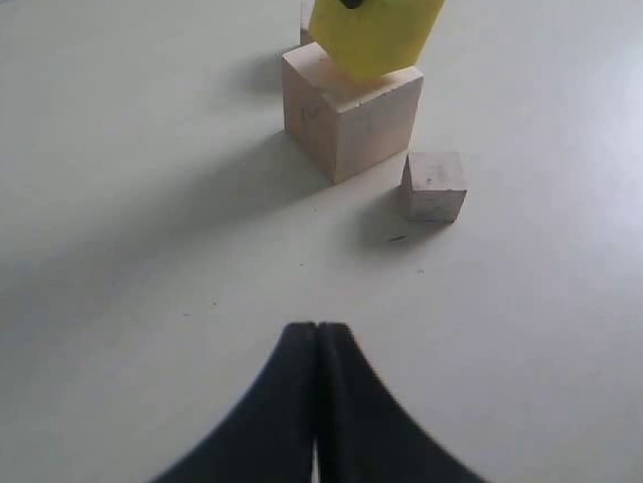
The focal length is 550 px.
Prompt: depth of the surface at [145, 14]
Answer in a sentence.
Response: It's about 0.58 m away.

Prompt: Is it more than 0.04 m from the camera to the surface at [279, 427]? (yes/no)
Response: Yes.

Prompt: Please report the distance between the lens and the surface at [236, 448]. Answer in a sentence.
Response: It's 0.07 m away.

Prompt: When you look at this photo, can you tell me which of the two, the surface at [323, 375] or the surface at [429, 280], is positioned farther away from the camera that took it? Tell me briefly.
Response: the surface at [429, 280]

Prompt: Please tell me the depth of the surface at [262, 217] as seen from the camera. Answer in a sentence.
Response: The camera is 0.43 m from the surface at [262, 217].

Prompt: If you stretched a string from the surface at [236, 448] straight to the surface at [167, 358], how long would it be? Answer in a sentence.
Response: That's roughly 0.31 m.

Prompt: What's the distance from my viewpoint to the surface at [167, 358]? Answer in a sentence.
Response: It's about 0.37 m away.

